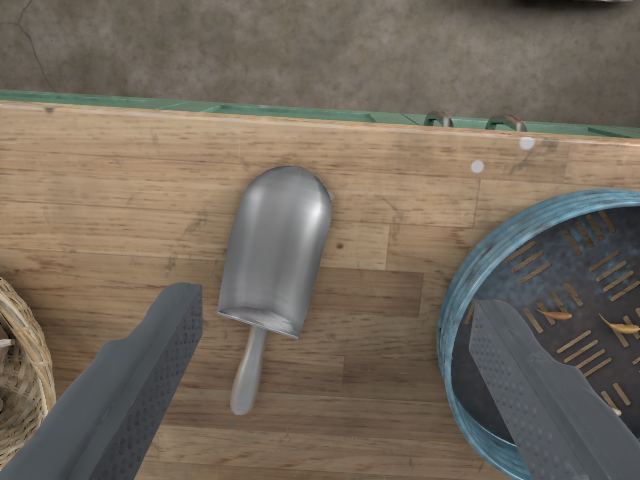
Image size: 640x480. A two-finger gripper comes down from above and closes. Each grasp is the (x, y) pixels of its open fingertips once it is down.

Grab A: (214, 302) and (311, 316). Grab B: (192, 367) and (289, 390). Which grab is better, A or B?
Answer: A

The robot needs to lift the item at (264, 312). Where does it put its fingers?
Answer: [[214, 276], [317, 301]]

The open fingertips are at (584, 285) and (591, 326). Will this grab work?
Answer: No

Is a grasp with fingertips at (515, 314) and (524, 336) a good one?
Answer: No

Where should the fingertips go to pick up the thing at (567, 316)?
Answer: [[559, 291], [565, 333]]

